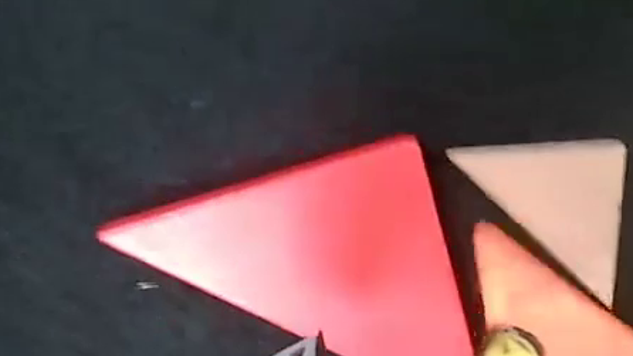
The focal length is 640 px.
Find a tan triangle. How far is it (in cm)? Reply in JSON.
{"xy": [558, 189], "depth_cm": 13.4}
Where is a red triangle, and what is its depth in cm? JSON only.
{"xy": [315, 246], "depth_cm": 13.0}
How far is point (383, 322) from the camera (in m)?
0.14
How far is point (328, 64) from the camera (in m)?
0.13
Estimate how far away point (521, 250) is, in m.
0.14
